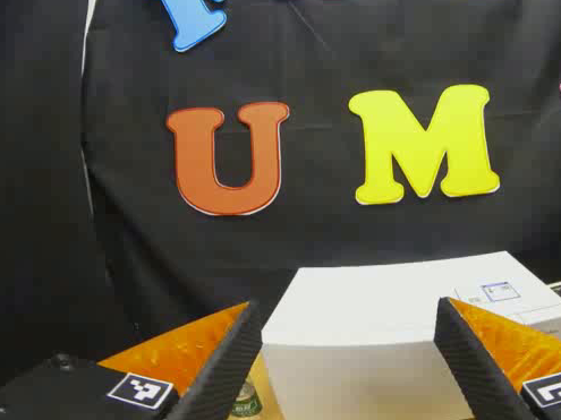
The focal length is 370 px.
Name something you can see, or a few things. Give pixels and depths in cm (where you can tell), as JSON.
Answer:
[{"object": "small clear bottle", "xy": [247, 405]}, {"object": "white microwave oven", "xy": [360, 350], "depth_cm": 37.4}]

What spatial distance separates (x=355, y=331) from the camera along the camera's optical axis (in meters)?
0.394

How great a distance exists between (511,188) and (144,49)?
1.004 meters

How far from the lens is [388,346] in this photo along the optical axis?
1.201ft

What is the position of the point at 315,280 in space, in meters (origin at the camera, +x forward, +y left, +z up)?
(0.577, -0.053, -0.130)

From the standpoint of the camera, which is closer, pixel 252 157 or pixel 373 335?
pixel 373 335

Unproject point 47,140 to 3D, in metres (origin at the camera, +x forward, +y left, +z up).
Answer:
(0.746, 0.586, 0.153)

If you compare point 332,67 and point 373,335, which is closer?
point 373,335

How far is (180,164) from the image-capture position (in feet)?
2.785

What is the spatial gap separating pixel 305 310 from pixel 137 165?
1.983 feet

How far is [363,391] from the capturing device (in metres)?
0.388

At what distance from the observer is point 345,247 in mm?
821

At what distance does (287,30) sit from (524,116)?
2.051 ft

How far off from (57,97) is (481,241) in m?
1.100

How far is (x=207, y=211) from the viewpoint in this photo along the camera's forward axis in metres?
0.854

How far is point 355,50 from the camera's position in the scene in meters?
0.747

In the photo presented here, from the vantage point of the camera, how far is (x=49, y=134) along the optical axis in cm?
74.8
